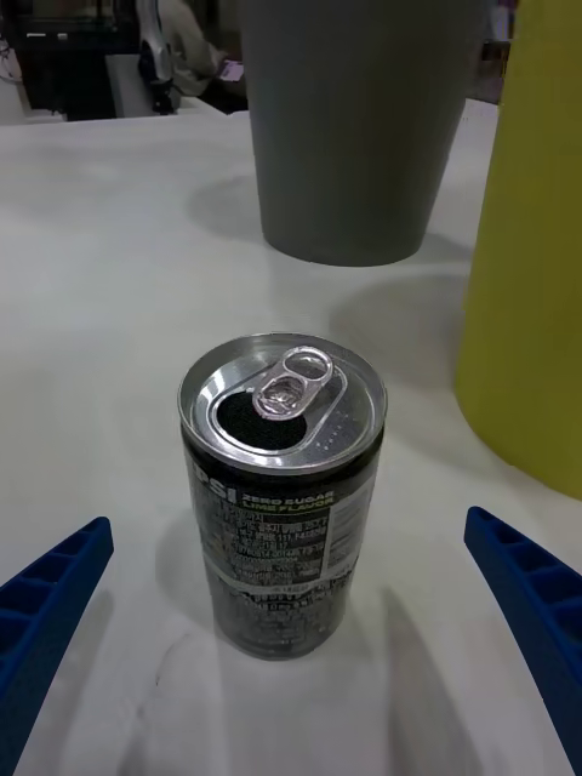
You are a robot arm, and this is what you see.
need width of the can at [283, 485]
My estimate is 49 millimeters.
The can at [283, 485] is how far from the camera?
The can at [283, 485] sits about 105 millimeters away.
